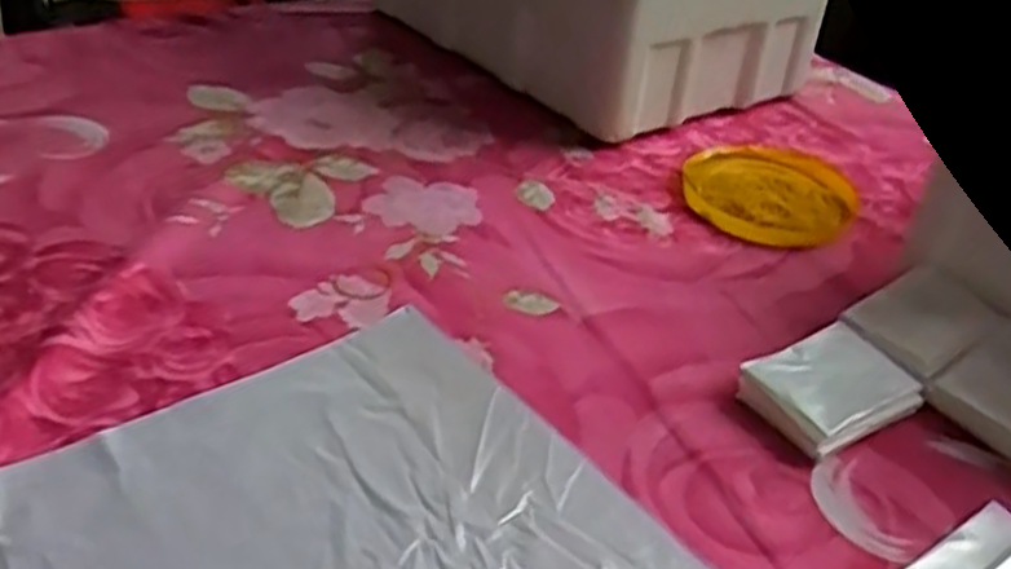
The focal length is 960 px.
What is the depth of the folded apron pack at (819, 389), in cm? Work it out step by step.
Endpoints: (737, 394), (923, 401)
Physical size ≈ 10.9 cm
Size in pixels = sqrt((923 - 737)^2 + (401 - 394)^2) = 186 px
Depth = focal length * physical size / size in pixels = 960 * 10.9 / 186 = 56.3 cm
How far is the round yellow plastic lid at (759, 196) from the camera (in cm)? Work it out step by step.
Endpoints: (680, 182), (859, 206)
Physical size ≈ 14.3 cm
Size in pixels = sqrt((859 - 680)^2 + (206 - 182)^2) = 181 px
Depth = focal length * physical size / size in pixels = 960 * 14.3 / 181 = 75.8 cm
